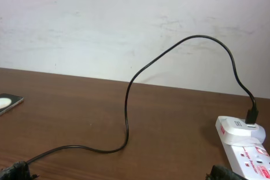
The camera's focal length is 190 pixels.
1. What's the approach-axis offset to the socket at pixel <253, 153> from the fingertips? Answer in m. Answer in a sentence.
For the fingertips to be even with the socket at pixel <253, 153>, the arm must advance 0.184 m.
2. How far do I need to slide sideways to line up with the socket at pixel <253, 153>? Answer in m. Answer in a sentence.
Seen from the wrist camera, the socket at pixel <253, 153> is offset from the fingertips by 0.225 m right.
